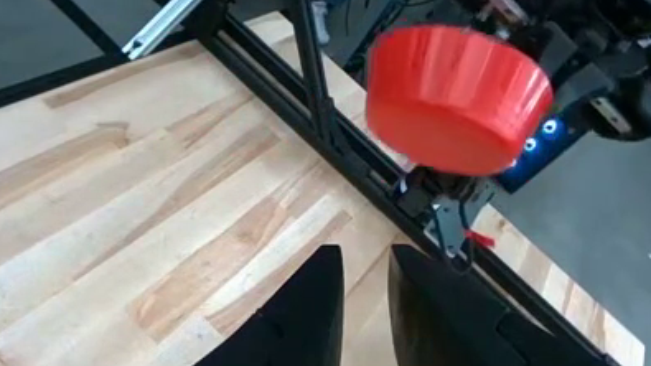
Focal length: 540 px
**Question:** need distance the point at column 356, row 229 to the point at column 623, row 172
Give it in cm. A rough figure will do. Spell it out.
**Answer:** three hundred eleven centimetres

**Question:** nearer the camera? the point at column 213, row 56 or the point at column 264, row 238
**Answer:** the point at column 264, row 238

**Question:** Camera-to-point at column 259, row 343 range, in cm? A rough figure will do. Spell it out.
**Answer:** seven centimetres

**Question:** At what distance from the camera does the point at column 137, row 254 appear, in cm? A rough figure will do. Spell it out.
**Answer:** fifty centimetres

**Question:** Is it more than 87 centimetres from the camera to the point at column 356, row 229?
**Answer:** no

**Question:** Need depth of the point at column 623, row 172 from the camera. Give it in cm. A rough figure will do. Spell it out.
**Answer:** three hundred twenty-two centimetres

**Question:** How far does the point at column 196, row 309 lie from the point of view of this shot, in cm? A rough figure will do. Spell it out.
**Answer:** forty-nine centimetres

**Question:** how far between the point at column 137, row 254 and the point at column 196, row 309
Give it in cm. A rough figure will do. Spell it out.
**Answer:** seven centimetres

